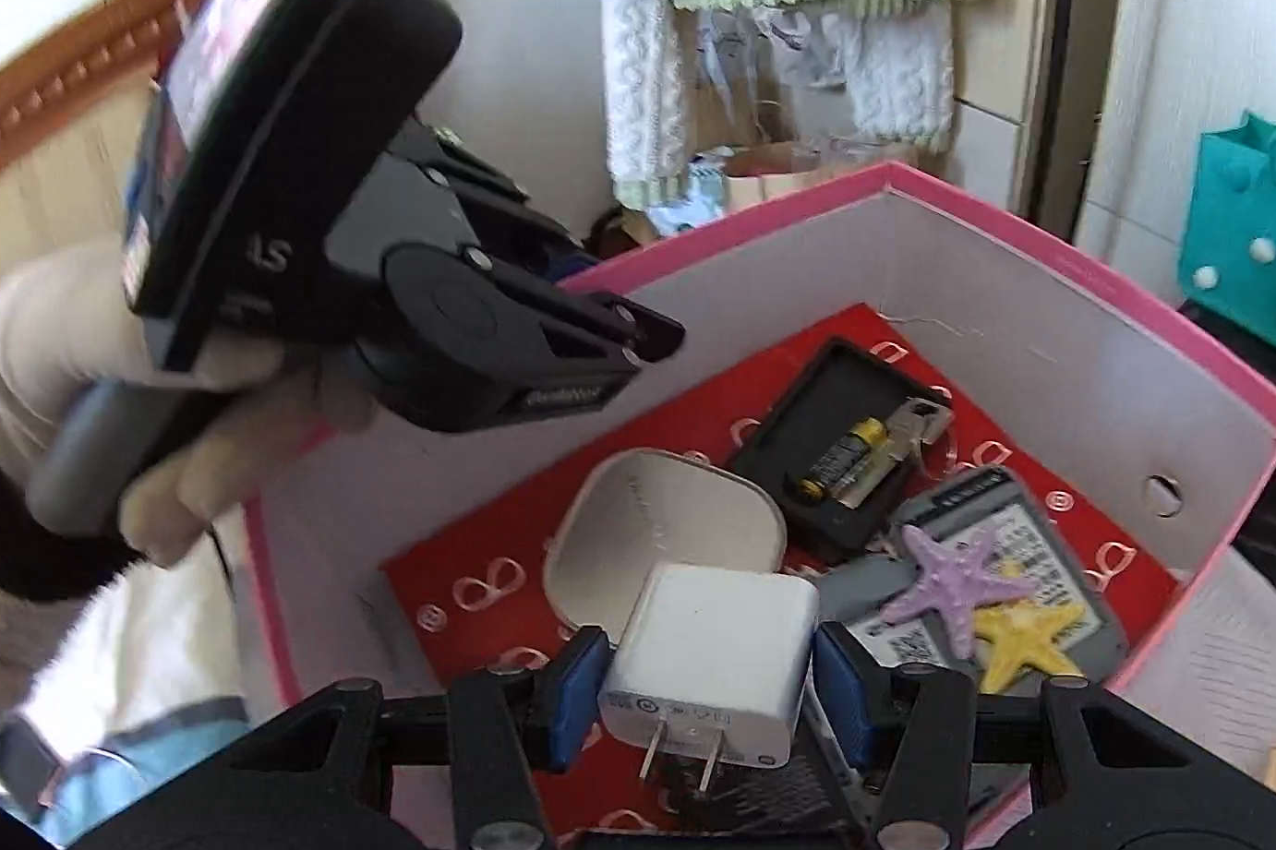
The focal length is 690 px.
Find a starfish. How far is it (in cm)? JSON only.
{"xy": [956, 581], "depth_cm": 22.9}
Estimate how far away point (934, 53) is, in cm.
90.6
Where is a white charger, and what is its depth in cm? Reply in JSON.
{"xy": [709, 669], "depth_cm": 12.9}
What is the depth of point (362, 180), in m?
0.095
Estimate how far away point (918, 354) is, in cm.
30.7
